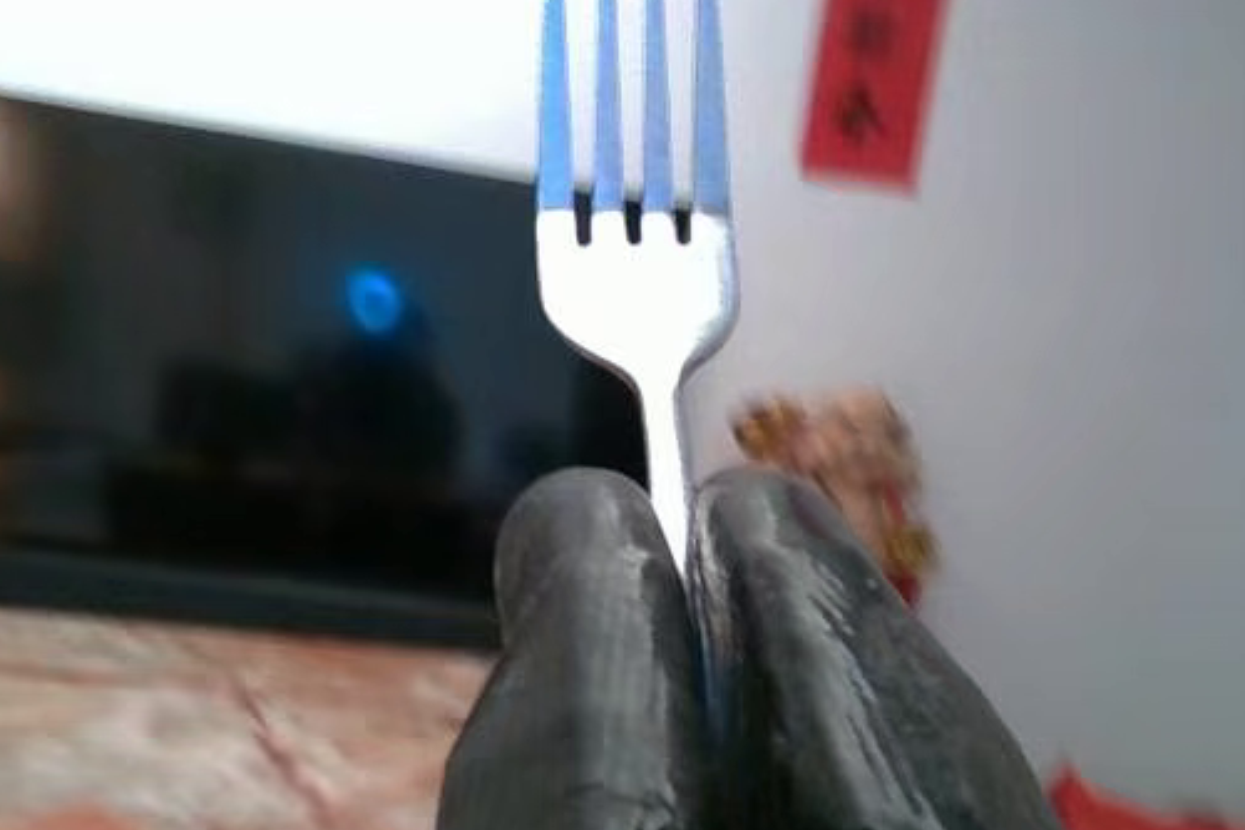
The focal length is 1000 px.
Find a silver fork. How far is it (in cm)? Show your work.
Location: (649, 309)
Endpoints: (540, 266), (731, 253)
Span in pixels = sqrt((731 - 540)**2 + (266 - 253)**2) = 191 px
True span ~ 2.3 cm
Distance = focal length * true span / span in pixels = 1000 * 2.3 / 191 = 12.0 cm
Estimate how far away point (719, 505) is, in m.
0.09
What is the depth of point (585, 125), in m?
0.14
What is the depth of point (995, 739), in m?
0.06
